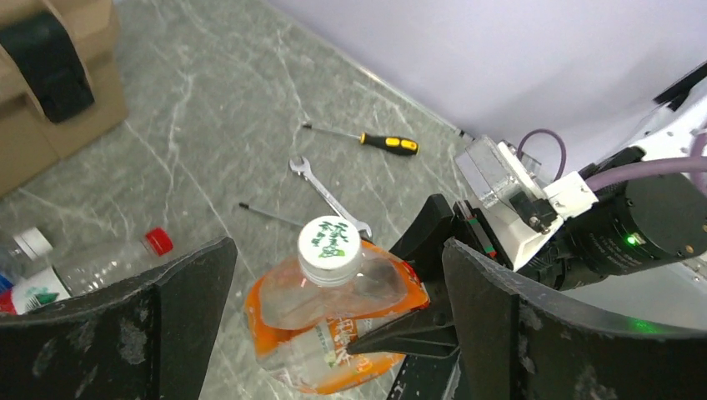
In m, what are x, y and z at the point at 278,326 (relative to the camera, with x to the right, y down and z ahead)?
(-0.040, 0.068, 0.197)

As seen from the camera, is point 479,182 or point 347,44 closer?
point 479,182

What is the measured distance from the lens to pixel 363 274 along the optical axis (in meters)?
0.20

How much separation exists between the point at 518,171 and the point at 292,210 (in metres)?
0.38

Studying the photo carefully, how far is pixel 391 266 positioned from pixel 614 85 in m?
0.57

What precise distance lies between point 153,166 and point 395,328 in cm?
41.2

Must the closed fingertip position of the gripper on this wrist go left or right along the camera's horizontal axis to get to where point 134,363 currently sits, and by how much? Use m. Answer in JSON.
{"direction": "left", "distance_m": 0.043}

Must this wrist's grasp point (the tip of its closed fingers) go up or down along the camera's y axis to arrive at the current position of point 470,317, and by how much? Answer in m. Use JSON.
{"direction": "down", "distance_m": 0.019}

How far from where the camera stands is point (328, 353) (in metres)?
0.26

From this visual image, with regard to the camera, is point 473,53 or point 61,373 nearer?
point 61,373

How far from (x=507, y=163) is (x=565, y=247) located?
10.1cm

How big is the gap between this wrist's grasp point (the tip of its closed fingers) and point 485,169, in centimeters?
10.3

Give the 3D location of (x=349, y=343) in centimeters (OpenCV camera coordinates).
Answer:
(-0.2, 10.5, 26.7)

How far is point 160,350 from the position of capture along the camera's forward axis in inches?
3.56

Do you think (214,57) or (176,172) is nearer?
(176,172)

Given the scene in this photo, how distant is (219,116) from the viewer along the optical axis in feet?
1.85

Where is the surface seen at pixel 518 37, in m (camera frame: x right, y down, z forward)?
(0.271, -0.269, 0.584)

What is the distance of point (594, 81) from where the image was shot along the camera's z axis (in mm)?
572

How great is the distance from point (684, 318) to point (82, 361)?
2.977 feet

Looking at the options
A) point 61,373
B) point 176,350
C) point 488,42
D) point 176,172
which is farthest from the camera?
point 488,42

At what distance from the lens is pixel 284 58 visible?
0.67 m

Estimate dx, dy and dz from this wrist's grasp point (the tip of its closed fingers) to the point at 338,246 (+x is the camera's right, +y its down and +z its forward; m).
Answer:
(0.000, 0.003, 0.016)

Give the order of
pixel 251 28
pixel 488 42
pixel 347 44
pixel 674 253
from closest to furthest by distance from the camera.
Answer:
pixel 674 253, pixel 488 42, pixel 251 28, pixel 347 44

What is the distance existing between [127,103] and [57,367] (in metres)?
0.57

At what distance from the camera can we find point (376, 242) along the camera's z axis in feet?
1.77

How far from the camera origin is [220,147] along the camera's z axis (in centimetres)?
53.8

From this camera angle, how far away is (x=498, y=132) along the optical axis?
726 millimetres
